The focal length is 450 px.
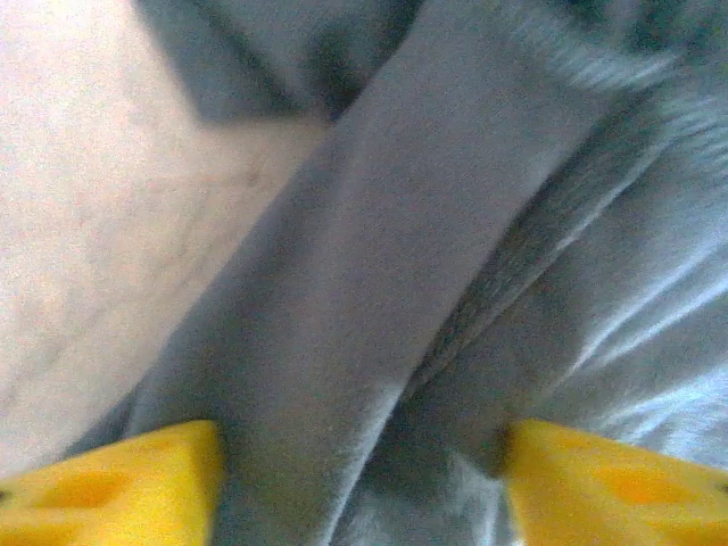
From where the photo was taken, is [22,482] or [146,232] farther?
[146,232]

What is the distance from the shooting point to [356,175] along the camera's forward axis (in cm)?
8.2

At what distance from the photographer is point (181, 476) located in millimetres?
73

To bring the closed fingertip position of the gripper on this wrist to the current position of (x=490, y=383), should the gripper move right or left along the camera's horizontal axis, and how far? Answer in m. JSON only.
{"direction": "right", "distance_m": 0.027}

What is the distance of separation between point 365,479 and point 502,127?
0.08 meters

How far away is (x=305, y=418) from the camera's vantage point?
0.08 meters

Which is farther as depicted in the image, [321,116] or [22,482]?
[321,116]

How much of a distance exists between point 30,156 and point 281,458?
0.07 meters

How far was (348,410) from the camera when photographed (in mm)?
83

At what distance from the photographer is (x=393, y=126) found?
8.2cm

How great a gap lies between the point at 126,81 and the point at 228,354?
0.05 m

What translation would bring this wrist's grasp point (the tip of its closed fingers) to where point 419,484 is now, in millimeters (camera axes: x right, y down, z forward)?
(13, 11, 5)

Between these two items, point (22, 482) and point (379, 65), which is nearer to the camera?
point (22, 482)

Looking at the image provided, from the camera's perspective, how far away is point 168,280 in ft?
0.31

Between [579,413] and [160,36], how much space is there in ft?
0.37

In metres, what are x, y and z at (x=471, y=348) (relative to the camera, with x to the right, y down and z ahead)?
(0.024, 0.016, 0.095)

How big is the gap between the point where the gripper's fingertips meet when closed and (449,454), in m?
0.02

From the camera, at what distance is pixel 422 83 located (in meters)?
0.08

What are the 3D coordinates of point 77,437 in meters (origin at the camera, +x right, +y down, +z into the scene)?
(-0.064, 0.037, 0.101)

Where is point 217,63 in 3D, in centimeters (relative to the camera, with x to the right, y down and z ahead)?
(-2.6, -3.9, 8.2)

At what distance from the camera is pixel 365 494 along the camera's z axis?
0.10m

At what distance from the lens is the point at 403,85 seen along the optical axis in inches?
3.21

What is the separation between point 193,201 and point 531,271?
71 mm
